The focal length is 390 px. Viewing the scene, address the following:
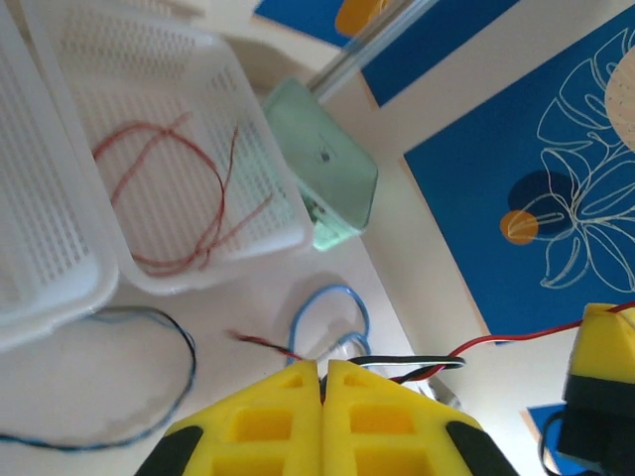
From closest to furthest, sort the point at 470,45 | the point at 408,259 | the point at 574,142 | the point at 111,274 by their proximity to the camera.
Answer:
the point at 111,274 → the point at 574,142 → the point at 470,45 → the point at 408,259

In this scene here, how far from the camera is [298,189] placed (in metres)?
0.54

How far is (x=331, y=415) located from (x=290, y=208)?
0.48 meters

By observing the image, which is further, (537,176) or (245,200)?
(537,176)

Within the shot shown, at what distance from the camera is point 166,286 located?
0.35m

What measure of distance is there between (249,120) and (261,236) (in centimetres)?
16.6

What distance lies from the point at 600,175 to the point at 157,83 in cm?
68.6

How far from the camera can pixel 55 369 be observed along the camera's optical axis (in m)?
0.35

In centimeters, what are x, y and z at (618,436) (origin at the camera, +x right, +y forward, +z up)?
(17.8, 22.9, -11.8)

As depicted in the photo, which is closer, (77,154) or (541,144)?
(77,154)

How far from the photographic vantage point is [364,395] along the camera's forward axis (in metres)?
0.07

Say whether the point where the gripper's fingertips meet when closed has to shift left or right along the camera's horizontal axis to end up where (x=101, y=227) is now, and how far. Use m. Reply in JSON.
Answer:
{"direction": "left", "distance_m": 0.187}

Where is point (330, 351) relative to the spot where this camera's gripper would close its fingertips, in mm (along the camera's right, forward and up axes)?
(18, 510, -142)

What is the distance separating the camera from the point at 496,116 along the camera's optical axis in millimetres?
682

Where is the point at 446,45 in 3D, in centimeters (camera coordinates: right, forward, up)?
(23.7, 71.4, 35.5)

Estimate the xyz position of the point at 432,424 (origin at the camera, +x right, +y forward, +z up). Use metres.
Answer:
(0.019, 0.065, -0.031)

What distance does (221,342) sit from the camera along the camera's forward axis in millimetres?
483

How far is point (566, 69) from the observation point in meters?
0.61

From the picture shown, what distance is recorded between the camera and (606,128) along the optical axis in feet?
1.94

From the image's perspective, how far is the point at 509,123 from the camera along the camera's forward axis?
671mm

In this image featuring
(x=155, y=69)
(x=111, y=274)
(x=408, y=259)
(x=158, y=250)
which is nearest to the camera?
(x=111, y=274)

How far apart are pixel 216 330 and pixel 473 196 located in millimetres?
517

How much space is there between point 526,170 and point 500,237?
4.94 inches

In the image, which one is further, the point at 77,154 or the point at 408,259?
the point at 408,259

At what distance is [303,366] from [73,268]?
334 mm

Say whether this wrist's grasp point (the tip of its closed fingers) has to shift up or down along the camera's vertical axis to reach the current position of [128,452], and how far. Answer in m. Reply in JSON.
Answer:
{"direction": "down", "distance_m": 0.170}

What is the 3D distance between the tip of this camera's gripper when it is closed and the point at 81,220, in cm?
32.0
